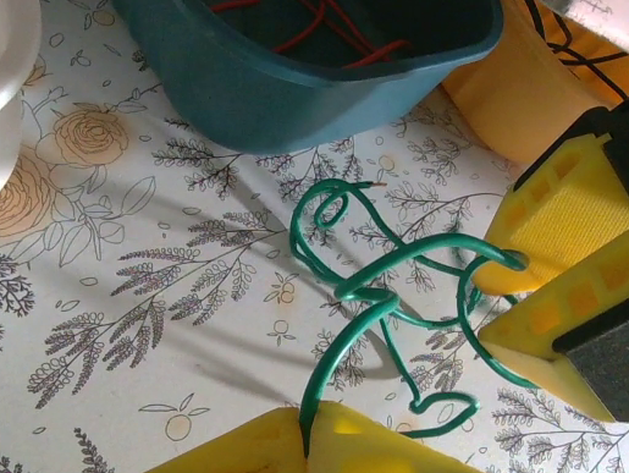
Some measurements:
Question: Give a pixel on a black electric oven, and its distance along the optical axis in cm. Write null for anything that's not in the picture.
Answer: null

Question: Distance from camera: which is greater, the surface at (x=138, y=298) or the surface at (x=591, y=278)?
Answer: The surface at (x=138, y=298)

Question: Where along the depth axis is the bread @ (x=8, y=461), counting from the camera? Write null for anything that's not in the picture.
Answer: null

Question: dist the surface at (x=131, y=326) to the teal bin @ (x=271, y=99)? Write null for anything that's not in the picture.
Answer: 9.1 cm

